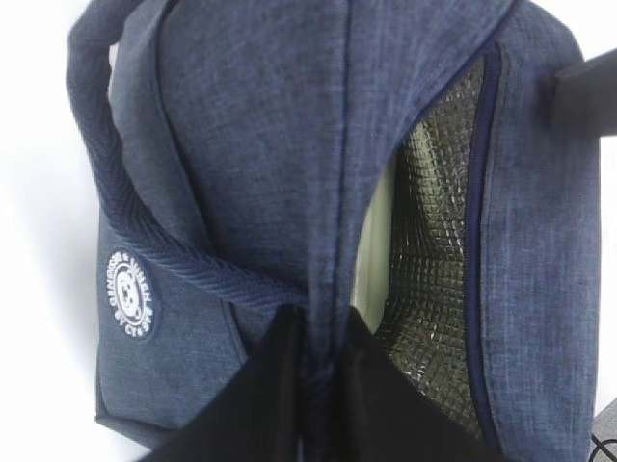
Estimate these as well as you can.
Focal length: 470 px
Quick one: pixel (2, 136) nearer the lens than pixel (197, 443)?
No
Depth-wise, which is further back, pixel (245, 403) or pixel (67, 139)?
pixel (67, 139)
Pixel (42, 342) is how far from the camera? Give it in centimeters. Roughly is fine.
21
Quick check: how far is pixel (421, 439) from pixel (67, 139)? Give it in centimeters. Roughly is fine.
21
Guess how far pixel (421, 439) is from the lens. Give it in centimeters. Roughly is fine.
7
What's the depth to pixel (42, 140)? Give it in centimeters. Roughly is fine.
21
